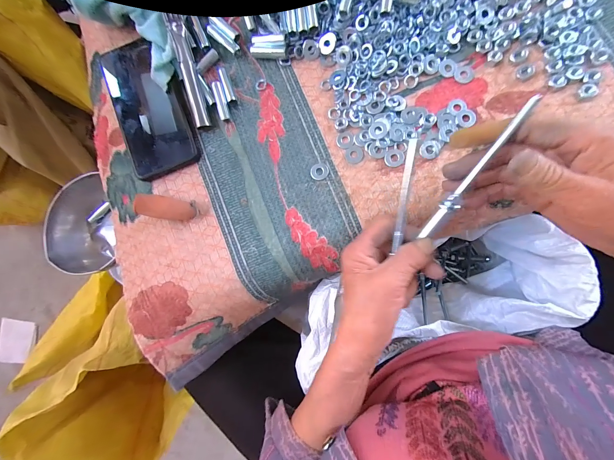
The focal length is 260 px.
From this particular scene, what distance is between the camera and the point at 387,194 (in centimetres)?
26.3

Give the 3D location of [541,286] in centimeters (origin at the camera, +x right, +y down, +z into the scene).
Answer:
(27.9, 6.8, 31.2)

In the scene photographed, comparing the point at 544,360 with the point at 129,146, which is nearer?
the point at 544,360

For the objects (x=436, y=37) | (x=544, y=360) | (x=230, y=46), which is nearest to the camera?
(x=544, y=360)

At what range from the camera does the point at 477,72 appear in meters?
0.268

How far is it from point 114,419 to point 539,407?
689mm

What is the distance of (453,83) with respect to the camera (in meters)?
0.269

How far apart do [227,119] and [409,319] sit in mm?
353

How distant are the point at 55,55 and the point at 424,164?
679mm

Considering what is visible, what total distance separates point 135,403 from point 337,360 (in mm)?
589

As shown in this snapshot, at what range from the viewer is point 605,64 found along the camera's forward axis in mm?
237

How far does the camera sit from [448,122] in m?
0.263

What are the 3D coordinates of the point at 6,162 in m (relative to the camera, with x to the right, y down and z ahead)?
(-0.880, -0.199, 0.766)

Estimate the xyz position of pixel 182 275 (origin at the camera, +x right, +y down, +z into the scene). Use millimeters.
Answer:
(-137, 50, 287)

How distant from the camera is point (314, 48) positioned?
0.289 m

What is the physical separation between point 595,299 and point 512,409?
19.8 cm

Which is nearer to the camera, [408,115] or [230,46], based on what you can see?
[408,115]

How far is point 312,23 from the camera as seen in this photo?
0.273 m

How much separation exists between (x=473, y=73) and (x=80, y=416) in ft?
2.621

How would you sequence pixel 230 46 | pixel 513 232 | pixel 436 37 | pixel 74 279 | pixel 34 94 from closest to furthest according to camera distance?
pixel 436 37, pixel 230 46, pixel 513 232, pixel 34 94, pixel 74 279

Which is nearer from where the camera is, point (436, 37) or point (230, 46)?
point (436, 37)

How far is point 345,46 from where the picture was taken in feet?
0.906

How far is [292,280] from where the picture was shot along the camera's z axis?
289mm
